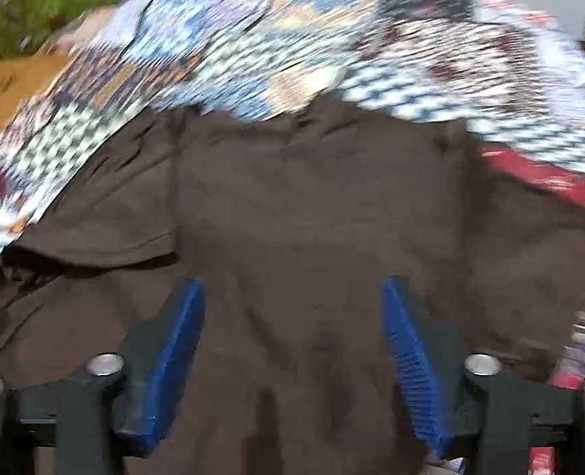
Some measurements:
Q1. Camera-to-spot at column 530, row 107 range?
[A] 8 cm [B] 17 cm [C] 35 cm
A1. [C]

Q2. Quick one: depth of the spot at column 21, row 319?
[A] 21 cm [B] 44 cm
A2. [A]

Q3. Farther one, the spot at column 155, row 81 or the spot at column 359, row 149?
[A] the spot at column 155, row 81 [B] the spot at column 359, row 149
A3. [A]

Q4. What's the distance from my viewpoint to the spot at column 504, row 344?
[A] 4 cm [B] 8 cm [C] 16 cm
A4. [C]

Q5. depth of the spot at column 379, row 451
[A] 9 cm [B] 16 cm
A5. [B]

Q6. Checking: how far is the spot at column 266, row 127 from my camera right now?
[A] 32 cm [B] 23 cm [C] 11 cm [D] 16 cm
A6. [A]

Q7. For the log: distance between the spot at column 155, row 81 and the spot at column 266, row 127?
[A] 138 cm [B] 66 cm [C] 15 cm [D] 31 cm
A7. [D]

